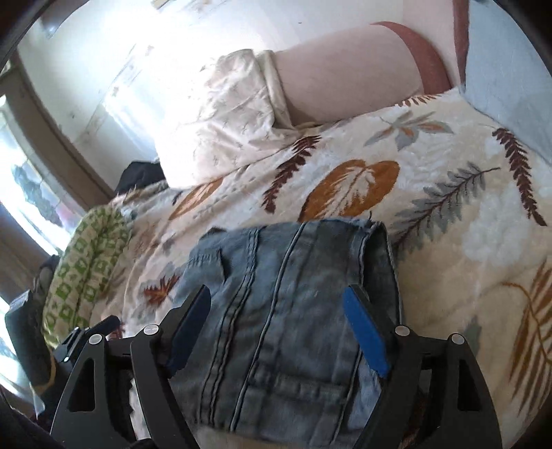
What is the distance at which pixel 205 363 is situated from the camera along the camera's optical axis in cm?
13.1

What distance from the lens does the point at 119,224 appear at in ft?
1.739

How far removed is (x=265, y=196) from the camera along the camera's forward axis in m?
0.333

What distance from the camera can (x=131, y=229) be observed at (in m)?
0.572

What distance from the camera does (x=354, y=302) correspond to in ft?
0.310

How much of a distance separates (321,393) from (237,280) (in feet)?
0.360

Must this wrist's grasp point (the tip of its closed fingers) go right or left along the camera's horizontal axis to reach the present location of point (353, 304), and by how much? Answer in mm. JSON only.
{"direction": "right", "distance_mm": 38}

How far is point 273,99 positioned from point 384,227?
15.00 inches

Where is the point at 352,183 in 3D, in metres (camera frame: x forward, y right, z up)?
(0.258, 0.101, 0.062)

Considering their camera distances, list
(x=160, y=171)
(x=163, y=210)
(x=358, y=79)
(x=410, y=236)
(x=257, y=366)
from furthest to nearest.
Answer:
(x=160, y=171) > (x=163, y=210) > (x=358, y=79) > (x=410, y=236) > (x=257, y=366)

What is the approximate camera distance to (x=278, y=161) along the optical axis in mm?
390

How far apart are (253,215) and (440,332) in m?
0.280

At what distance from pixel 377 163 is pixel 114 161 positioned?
1348 millimetres

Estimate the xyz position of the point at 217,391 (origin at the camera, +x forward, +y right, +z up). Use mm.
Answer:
(112, -39, -111)

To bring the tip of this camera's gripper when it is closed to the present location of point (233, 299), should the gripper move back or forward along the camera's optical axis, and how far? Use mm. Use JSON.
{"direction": "forward", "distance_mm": 31}

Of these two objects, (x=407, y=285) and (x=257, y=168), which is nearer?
(x=407, y=285)

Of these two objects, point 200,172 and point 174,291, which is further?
point 200,172

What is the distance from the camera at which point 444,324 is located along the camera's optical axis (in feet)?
0.367

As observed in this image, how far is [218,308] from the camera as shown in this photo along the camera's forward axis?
0.524ft

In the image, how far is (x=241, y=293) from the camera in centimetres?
16.1

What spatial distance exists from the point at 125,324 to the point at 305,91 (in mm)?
600

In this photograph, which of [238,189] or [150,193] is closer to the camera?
[238,189]

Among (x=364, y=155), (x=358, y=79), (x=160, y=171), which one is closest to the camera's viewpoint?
(x=364, y=155)

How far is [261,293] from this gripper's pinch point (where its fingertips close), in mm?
25

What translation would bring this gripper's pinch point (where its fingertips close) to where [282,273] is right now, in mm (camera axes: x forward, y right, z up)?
(21, 5, 6)

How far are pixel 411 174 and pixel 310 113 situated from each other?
0.300m

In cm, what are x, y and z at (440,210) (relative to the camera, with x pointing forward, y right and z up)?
(17.1, 17.2, 2.2)
